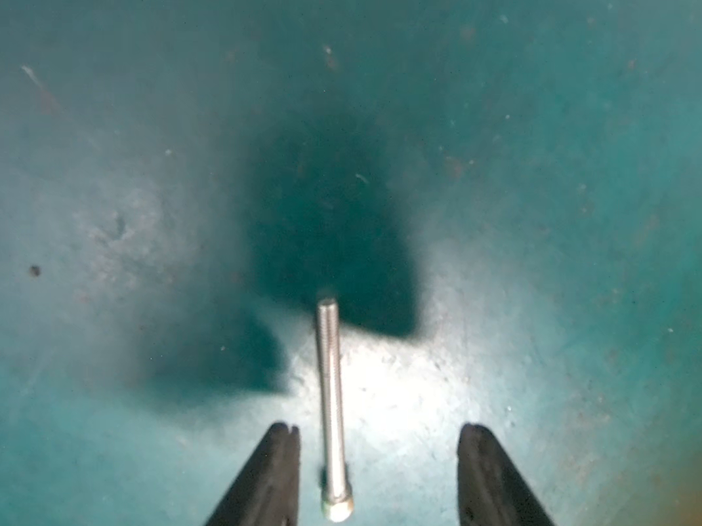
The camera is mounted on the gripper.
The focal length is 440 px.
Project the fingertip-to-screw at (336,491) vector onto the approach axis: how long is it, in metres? 0.008 metres
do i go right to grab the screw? No
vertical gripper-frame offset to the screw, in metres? Down by 0.026 metres
